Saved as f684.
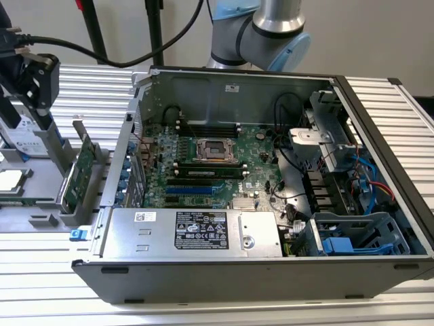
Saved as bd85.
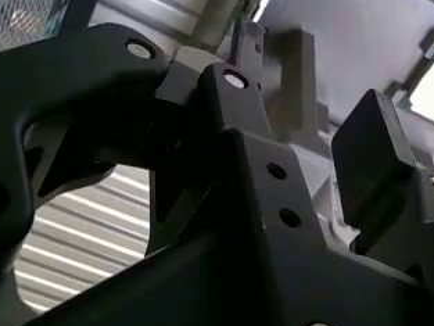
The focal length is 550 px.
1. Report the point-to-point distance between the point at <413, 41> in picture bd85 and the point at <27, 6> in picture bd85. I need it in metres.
My estimate is 0.238 meters.
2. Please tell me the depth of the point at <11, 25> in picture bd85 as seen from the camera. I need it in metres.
Depth: 0.257 meters.
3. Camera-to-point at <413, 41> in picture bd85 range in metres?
About 0.351 meters.
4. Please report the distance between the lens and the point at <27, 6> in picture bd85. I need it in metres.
Estimated at 0.267 meters.
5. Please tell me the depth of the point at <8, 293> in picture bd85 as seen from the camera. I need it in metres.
The depth is 0.072 meters.
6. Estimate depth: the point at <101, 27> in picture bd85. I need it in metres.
The camera is 0.111 meters from the point at <101, 27> in picture bd85.
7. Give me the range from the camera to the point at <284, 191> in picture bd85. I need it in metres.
I'd say 0.084 meters.
